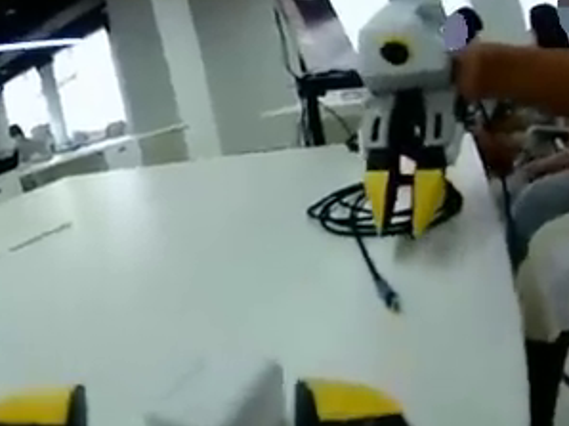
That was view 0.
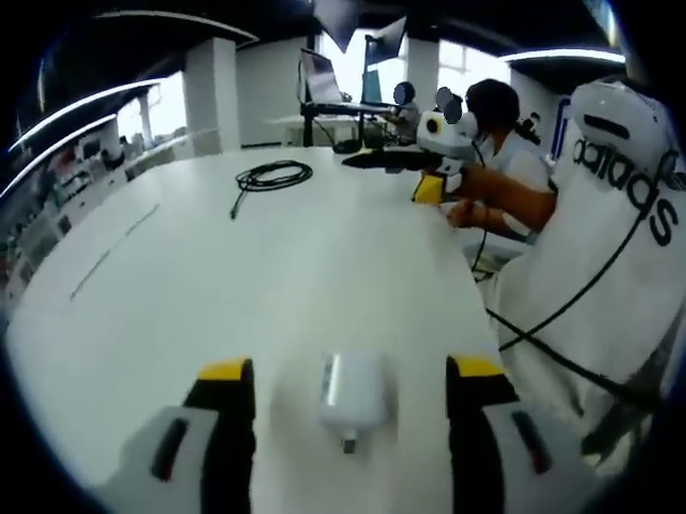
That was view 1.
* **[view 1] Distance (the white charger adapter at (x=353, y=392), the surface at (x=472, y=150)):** 34.9 centimetres
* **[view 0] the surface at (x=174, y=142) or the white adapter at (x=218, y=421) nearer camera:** The white adapter at (x=218, y=421)
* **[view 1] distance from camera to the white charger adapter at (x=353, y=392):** 9.7 centimetres
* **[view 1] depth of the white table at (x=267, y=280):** 20.8 centimetres
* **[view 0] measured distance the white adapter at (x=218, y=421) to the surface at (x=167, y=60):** 453.5 centimetres
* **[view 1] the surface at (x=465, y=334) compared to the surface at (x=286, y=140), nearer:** The surface at (x=465, y=334)
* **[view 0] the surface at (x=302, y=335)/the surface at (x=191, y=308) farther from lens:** The surface at (x=191, y=308)
